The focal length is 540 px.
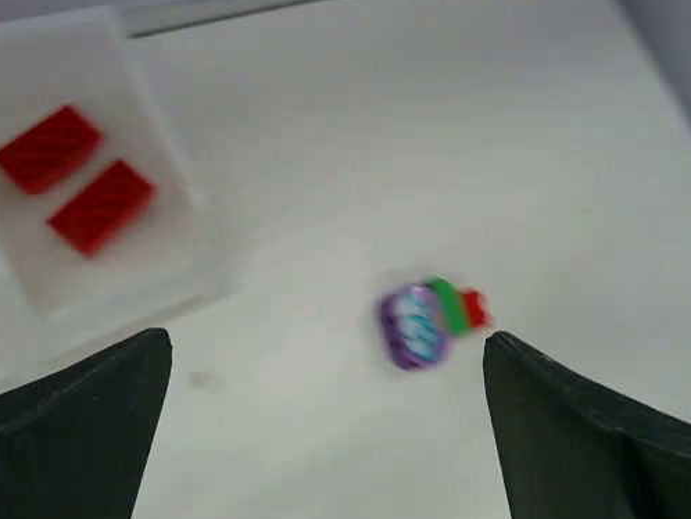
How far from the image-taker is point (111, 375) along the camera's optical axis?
113 mm

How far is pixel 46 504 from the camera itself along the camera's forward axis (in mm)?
88

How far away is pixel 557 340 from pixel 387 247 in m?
0.173

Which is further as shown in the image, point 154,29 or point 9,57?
point 154,29

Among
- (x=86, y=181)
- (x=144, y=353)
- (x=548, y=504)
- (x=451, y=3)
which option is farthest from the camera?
(x=451, y=3)

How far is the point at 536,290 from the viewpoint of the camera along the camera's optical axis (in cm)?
47.8

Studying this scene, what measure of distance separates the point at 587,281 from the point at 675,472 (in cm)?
47.8

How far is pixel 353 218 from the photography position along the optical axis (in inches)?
17.12

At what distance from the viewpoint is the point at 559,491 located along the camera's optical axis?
9.4 centimetres

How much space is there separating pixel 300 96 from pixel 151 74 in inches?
4.57

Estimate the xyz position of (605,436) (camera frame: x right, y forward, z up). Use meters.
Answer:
(0.038, 0.078, -0.026)

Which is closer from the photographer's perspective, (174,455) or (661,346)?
(174,455)

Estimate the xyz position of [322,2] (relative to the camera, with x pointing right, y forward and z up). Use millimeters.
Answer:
(-21, 489, 229)

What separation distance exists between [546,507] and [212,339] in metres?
0.298

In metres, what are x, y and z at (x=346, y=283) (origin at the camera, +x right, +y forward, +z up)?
(0.000, 0.416, -0.019)

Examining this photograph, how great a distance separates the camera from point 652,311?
20.46 inches

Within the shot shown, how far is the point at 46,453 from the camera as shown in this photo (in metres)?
0.088

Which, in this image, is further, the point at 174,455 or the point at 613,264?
the point at 613,264

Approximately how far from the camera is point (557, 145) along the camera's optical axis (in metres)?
0.540

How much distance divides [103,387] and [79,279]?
0.270 metres

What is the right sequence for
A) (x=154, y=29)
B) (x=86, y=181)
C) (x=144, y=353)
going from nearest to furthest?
(x=144, y=353) → (x=86, y=181) → (x=154, y=29)

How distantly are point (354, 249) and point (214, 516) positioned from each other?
0.703 ft

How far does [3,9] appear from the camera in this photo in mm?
371
